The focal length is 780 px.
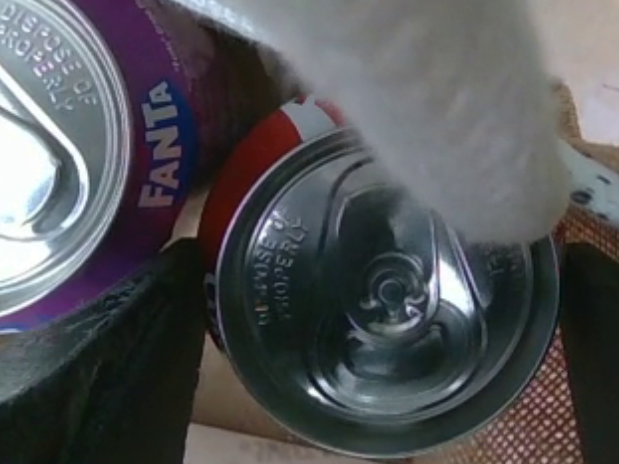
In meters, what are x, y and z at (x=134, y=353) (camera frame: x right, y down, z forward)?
(-0.022, 0.015, 0.105)

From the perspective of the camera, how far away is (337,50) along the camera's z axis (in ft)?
0.308

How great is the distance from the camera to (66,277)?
4.89 inches

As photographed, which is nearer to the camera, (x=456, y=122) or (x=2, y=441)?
(x=2, y=441)

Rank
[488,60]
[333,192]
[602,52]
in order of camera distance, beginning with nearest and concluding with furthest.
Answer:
[488,60] → [333,192] → [602,52]

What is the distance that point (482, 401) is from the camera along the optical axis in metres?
0.126

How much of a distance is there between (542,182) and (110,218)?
6.4cm

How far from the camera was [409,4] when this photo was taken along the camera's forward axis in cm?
8.9

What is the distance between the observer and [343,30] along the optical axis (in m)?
0.092

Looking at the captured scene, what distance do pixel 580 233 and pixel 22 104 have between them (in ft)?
0.304

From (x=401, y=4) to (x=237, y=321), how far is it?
0.060m

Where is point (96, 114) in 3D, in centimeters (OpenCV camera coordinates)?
(-3.1, -1.8, 11.9)

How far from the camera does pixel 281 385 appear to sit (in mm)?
129

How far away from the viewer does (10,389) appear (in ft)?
0.279

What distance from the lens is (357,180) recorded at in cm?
12.1

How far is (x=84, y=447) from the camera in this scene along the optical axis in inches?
3.57

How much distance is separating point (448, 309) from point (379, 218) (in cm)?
1.8

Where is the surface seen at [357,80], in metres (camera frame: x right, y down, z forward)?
(0.006, -0.019, 0.096)

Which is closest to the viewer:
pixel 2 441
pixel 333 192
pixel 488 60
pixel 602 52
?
pixel 2 441

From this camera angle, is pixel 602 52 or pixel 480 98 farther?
pixel 602 52

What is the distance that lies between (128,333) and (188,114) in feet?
0.132

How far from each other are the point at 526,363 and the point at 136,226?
0.215ft

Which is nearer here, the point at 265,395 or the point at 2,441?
the point at 2,441
